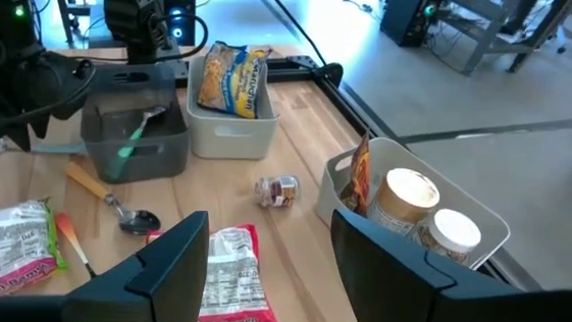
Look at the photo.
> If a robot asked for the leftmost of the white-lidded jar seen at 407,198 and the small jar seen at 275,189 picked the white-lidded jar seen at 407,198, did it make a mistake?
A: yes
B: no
A
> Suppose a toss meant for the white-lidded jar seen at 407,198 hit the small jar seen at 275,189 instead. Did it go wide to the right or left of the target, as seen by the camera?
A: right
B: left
B
